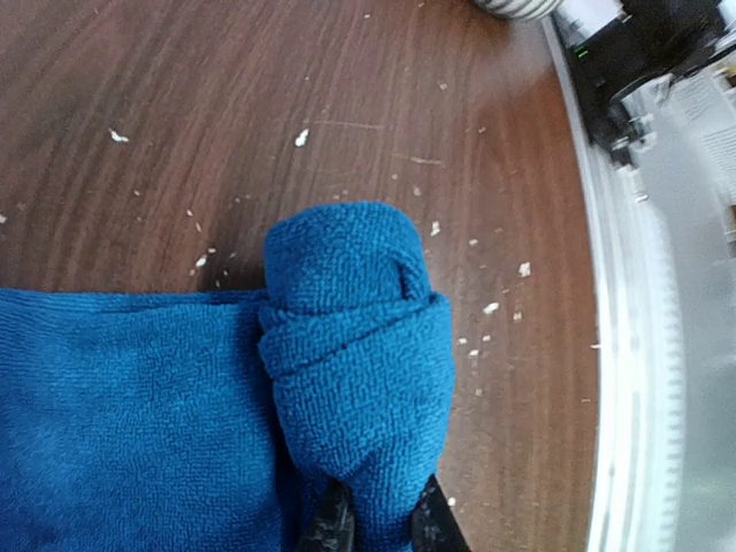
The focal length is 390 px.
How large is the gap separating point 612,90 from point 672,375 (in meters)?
0.241

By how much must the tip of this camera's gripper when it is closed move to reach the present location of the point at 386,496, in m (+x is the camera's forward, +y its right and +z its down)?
(-0.021, 0.001, -0.010)

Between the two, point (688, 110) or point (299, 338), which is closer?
point (299, 338)

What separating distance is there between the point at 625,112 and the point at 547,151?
0.149 meters

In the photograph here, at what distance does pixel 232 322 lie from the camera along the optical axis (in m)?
0.096

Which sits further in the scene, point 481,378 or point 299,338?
point 481,378

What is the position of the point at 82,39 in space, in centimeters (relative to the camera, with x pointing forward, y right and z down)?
(10.3, -12.0, -10.1)

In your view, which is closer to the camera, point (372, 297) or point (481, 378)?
point (372, 297)

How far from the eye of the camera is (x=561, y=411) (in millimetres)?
167

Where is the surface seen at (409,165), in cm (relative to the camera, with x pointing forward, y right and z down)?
(16.0, 1.4, -5.3)

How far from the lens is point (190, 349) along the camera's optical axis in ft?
0.292

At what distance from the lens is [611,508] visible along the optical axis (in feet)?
0.562

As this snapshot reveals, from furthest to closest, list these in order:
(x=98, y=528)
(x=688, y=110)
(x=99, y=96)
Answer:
(x=688, y=110) > (x=99, y=96) > (x=98, y=528)

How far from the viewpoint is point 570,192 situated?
0.717 ft

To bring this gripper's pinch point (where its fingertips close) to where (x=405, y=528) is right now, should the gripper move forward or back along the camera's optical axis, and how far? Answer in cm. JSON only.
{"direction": "back", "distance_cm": 2.2}

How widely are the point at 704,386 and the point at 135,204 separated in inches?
17.33

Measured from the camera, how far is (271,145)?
0.432 feet

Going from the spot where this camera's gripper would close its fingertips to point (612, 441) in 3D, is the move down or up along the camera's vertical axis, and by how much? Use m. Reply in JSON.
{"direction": "down", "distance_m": 0.035}

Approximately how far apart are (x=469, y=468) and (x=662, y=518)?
0.685 ft

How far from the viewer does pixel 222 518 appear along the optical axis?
77 mm

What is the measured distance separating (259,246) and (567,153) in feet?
0.708

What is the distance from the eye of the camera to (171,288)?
105mm

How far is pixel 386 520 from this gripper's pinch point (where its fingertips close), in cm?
2.3

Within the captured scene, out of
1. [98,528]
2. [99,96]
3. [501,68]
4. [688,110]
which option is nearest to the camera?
[98,528]

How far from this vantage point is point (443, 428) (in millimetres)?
82

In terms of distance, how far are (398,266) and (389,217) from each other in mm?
11

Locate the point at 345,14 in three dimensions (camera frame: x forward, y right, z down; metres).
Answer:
(0.170, -0.017, -0.145)
